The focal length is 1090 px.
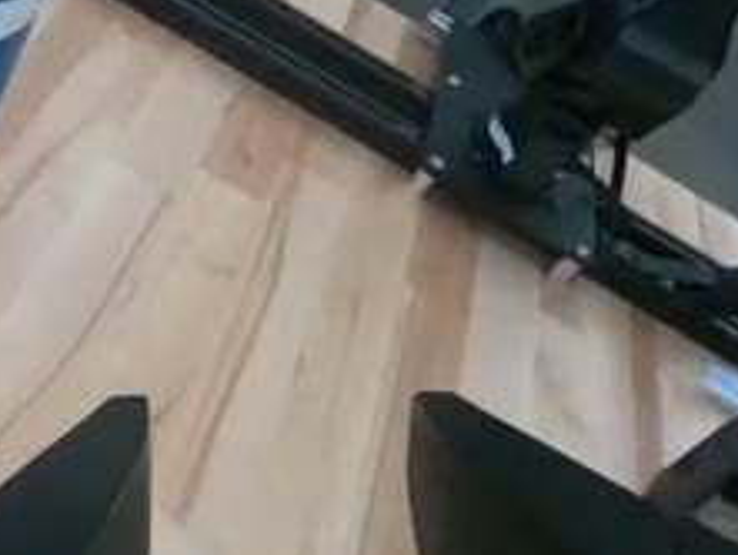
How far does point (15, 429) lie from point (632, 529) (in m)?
0.380

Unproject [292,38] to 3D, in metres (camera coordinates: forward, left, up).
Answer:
(0.702, 0.052, 0.155)

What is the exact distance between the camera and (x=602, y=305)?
71.5 cm

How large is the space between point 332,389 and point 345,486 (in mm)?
55

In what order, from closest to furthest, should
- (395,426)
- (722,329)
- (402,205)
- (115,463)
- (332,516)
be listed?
(115,463)
(332,516)
(395,426)
(402,205)
(722,329)

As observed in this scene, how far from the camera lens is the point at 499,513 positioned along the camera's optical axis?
8.5cm

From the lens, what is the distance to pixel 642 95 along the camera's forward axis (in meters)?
0.631

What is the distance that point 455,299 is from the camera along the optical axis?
0.637m

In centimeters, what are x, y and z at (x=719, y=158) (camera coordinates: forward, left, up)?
(312.9, -93.7, 32.6)

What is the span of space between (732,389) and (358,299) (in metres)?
0.266

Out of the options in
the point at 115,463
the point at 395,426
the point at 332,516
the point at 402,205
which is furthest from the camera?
the point at 402,205

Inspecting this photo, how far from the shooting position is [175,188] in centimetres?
56.8

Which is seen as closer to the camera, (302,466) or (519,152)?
(302,466)

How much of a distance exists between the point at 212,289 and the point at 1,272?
10.9cm

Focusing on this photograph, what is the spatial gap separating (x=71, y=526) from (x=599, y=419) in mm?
583

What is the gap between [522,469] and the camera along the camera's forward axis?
0.089 m

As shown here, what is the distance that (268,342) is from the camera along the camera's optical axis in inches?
20.95

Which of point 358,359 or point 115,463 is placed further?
point 358,359

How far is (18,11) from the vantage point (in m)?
0.308

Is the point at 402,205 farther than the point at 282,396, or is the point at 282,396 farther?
the point at 402,205

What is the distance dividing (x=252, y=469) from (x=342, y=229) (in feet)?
0.622

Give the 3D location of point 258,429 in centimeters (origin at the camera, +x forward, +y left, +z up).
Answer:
(49.2, 5.2, -6.9)

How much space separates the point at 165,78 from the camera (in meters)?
0.629
